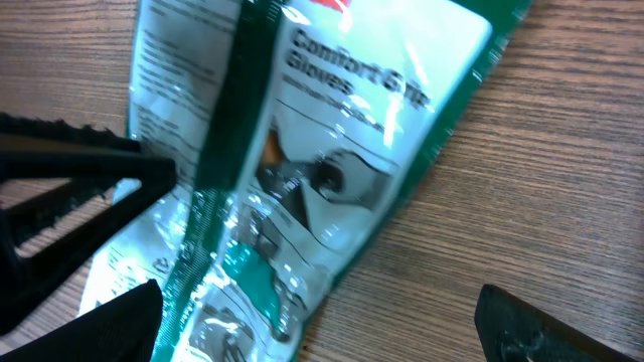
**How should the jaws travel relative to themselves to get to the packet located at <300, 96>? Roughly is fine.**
1 cm to the left / 5 cm up / 5 cm forward

